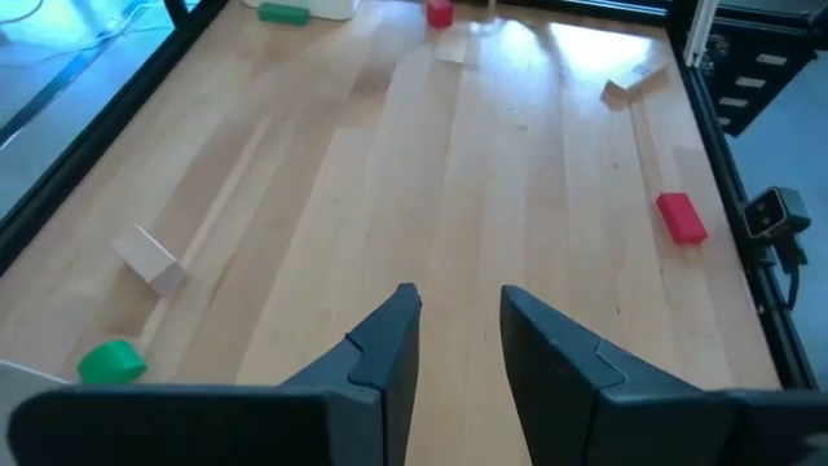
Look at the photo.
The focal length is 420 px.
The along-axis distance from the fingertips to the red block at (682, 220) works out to 34 centimeters.
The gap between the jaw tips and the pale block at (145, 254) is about 36 centimeters.
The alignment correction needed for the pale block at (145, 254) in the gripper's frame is 25 centimeters left and 8 centimeters down.
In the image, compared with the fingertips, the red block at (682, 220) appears higher.
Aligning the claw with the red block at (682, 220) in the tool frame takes 28 centimeters right and 8 centimeters down.
